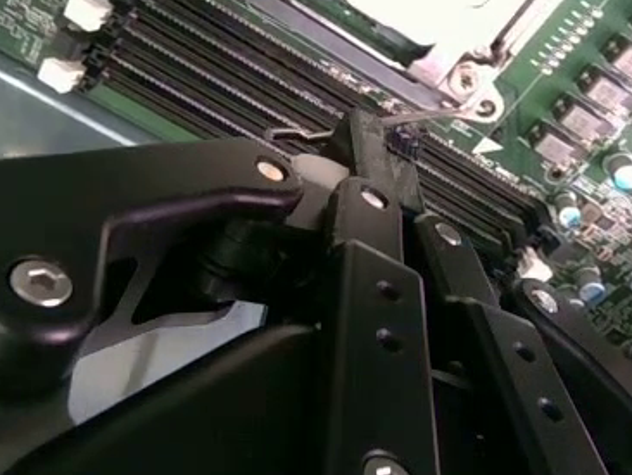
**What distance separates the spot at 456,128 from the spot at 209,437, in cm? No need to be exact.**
15 centimetres

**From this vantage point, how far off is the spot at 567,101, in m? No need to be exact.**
0.19 metres

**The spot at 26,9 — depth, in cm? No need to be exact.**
19 centimetres

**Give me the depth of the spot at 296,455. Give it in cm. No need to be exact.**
7 centimetres

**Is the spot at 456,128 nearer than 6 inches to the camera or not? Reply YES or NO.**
NO

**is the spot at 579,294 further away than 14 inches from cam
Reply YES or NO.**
NO

